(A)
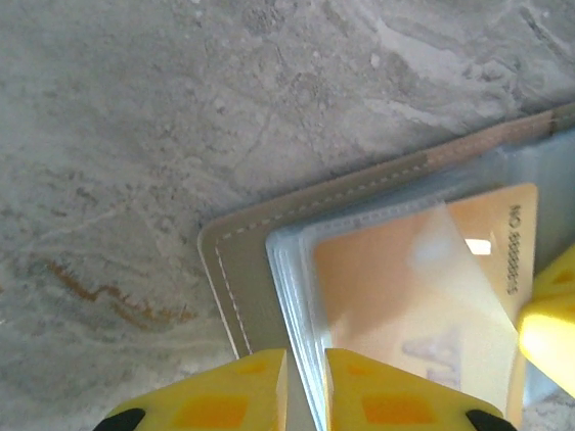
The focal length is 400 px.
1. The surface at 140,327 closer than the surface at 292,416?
Yes.
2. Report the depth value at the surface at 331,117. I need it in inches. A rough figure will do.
About 4 in.
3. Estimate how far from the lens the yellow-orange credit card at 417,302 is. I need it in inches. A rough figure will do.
About 4 in.
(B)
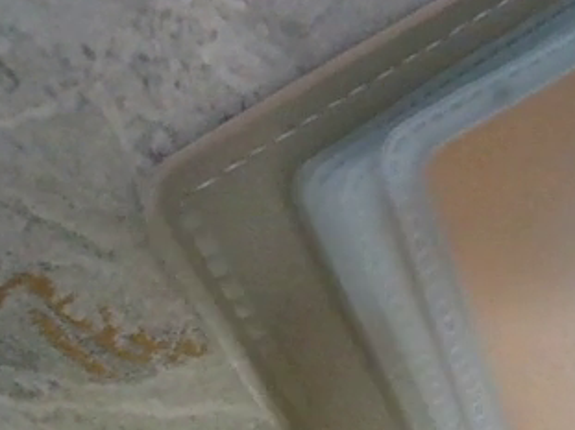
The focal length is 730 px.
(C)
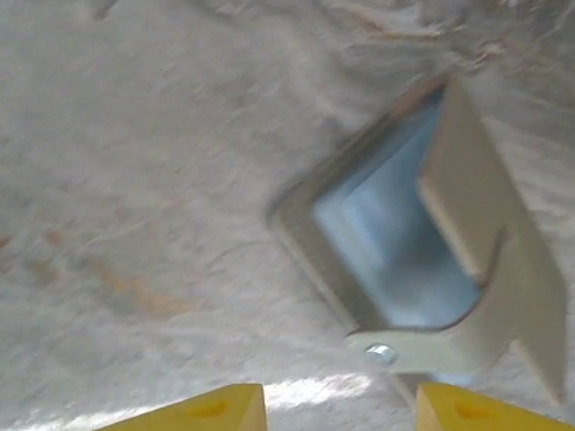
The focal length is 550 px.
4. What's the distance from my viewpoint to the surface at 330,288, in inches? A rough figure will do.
About 8 in.
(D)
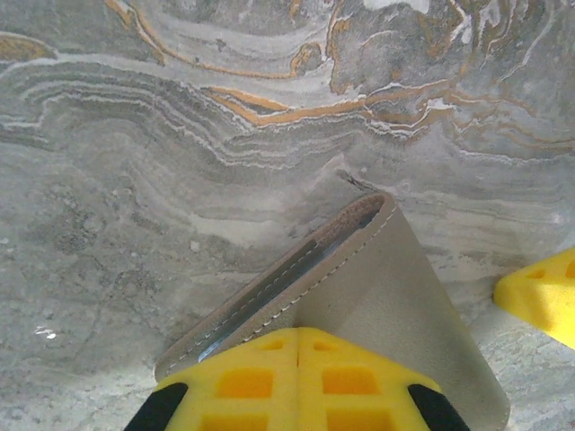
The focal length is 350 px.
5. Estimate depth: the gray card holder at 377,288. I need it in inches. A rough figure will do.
About 4 in.
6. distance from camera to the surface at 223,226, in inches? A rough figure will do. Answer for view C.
About 7 in.
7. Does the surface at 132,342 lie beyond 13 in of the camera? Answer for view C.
No.
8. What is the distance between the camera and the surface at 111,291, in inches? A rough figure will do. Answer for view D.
About 3 in.
